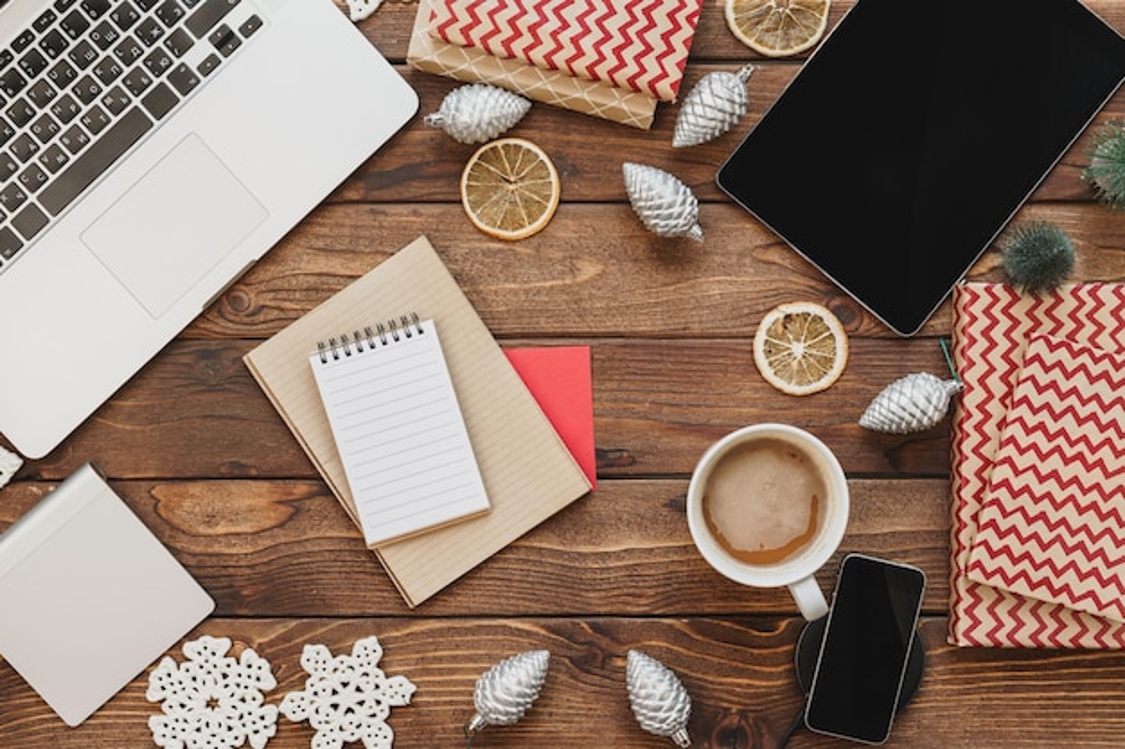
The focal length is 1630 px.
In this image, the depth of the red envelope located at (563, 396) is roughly 116.8 centimetres.
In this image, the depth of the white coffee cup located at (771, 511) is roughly 112.5 centimetres.
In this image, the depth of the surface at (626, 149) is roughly 116.7 centimetres.
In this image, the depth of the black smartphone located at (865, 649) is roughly 112.4 centimetres.
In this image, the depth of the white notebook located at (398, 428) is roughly 114.6 centimetres.
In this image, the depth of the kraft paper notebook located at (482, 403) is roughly 116.0 centimetres.
